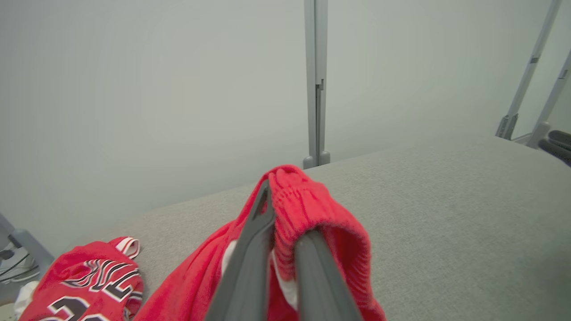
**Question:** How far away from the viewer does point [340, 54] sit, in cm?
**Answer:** 67.0cm.

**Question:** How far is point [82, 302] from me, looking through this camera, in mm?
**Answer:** 222mm.

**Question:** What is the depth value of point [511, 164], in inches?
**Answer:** 17.5in.

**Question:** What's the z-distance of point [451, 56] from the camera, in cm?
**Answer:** 78.2cm.

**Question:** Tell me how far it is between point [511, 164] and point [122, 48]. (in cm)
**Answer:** 90.6cm.

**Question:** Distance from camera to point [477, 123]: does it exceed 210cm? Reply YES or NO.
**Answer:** NO.

